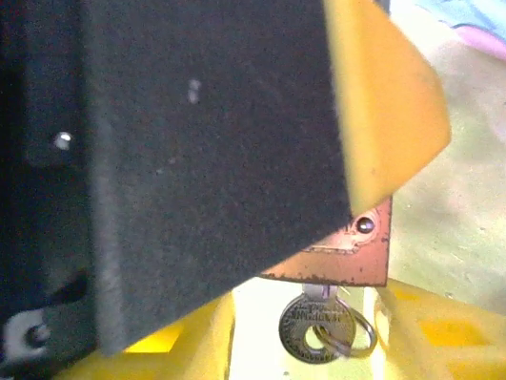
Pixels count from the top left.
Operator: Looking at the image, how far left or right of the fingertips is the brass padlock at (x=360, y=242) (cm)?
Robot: 1.1 cm to the right
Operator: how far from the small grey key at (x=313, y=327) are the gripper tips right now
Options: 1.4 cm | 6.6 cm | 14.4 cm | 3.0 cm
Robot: 1.4 cm
